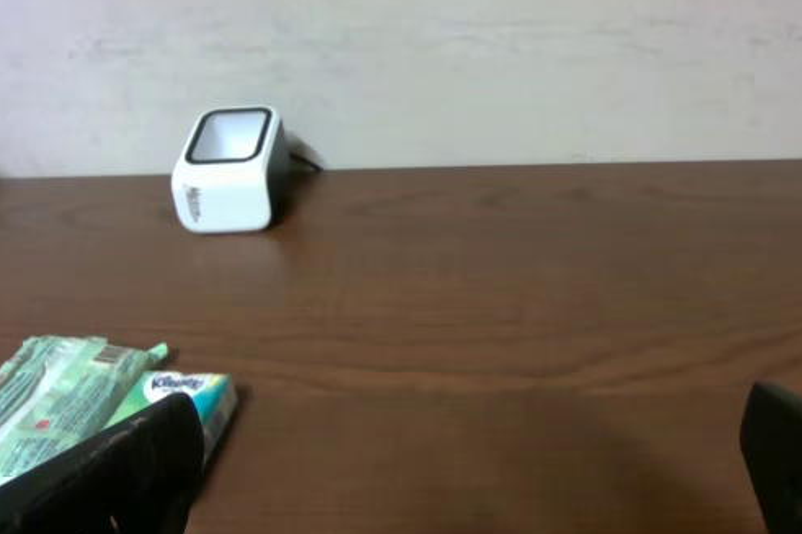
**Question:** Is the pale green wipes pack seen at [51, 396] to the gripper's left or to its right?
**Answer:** left

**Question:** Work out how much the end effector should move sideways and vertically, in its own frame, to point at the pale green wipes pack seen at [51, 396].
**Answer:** left 0.224 m, down 0.121 m

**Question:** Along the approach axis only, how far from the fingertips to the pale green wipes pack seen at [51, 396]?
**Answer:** 0.152 m

